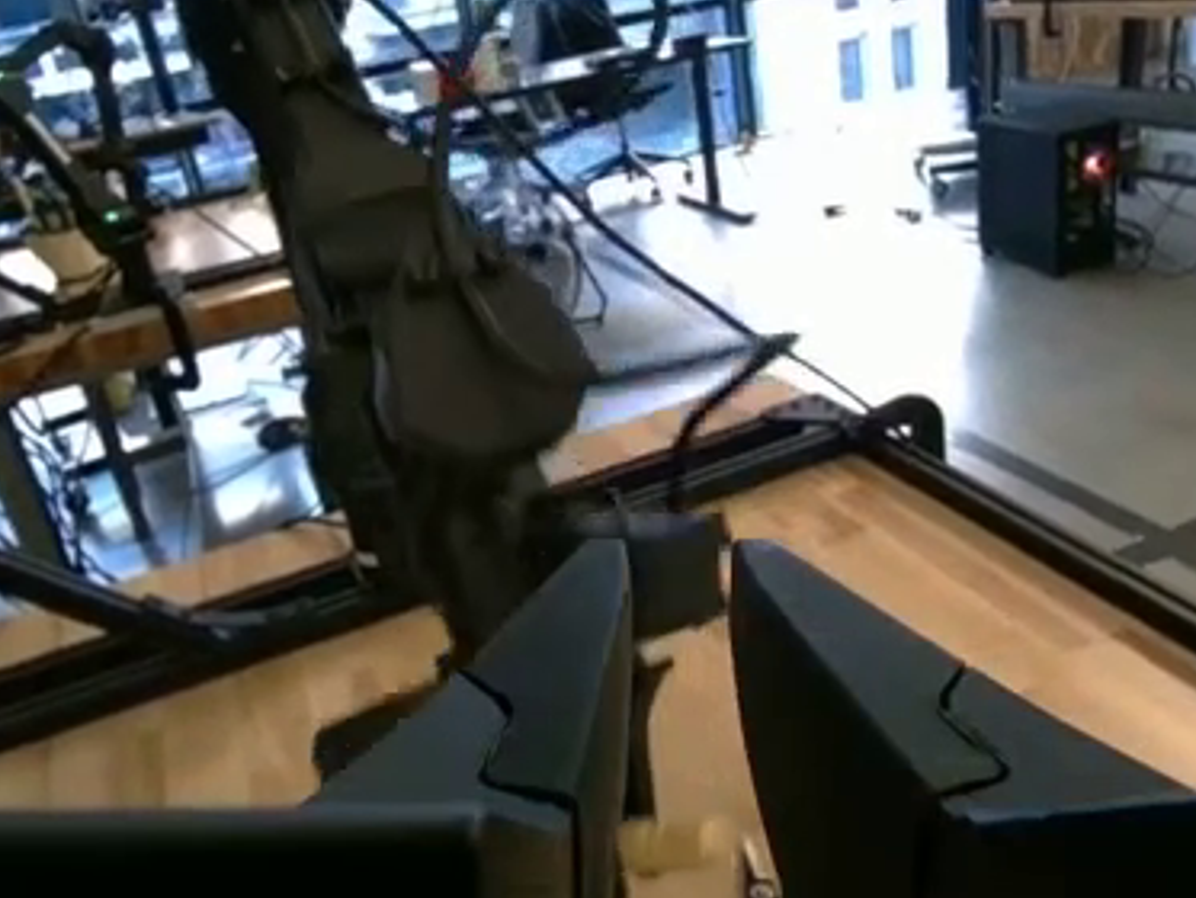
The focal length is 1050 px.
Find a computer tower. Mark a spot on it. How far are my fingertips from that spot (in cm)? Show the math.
Where the fingertips would meet: pixel (698, 591), depth ≈ 10.9 cm
Computer tower: pixel (1046, 149), depth ≈ 333.0 cm
Ahead = object depth - fingertip depth = 333.0 - 10.9 = 322.1 cm
Right of the fingertips ≈ 142.9 cm
Down from the fingertips ≈ -86.4 cm
Total distance = √(ahead² + right² + down²) = √(322.1² + 142.9² + (-86.4)²) = 362.8 cm
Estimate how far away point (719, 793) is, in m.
0.526
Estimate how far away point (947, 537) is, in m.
0.700
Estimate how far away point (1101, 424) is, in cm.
251.0
